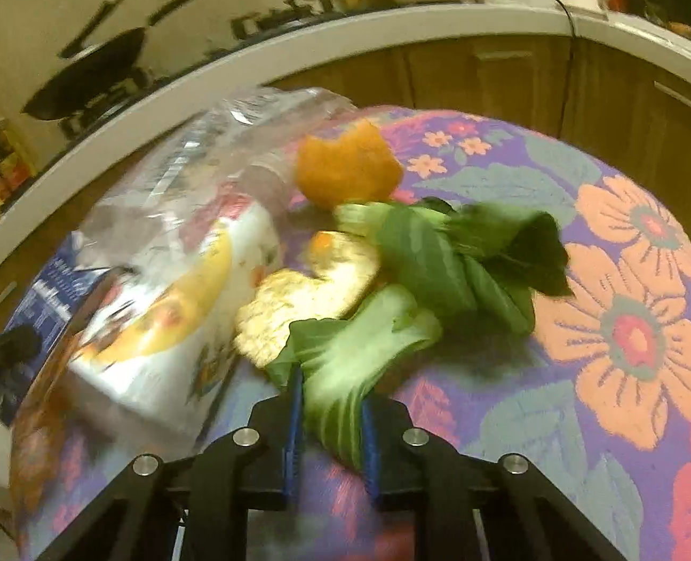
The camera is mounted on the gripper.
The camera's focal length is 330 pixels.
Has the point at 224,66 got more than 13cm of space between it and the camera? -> yes
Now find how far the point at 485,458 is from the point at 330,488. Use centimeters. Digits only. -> 6.1
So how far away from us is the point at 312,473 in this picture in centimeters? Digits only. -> 11.5
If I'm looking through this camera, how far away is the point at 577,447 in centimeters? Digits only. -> 9.2
